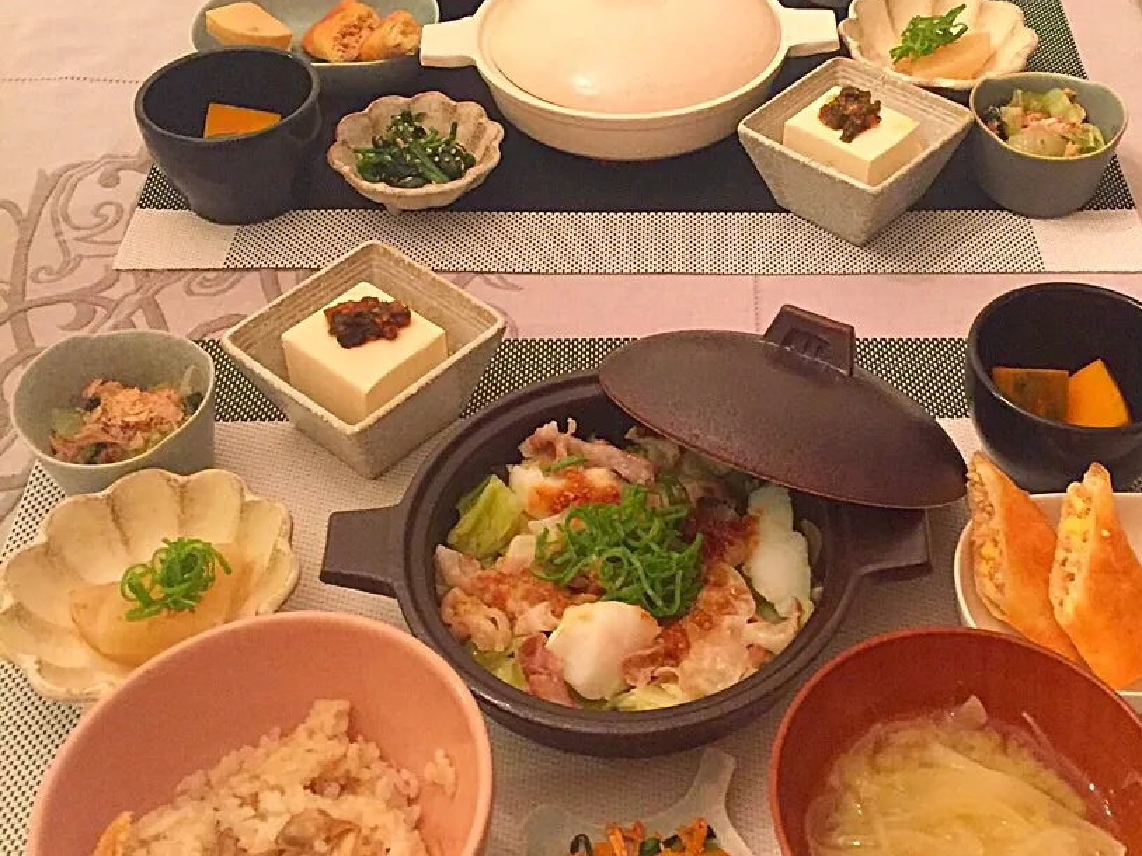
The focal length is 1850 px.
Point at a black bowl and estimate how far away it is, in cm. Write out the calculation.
Location: (595, 731)
Opposite edges: (330, 529), (928, 567)
Size in the image = sqrt((928 - 330)**2 + (567 - 529)**2) = 599 px
Real size ~ 18.1 cm
Depth = focal length * real size / size in the image = 1850 * 18.1 / 599 = 55.9 cm
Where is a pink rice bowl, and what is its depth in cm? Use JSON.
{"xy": [216, 724], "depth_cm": 52.9}
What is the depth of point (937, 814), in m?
0.51
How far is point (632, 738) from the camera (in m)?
0.52
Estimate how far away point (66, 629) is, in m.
0.57
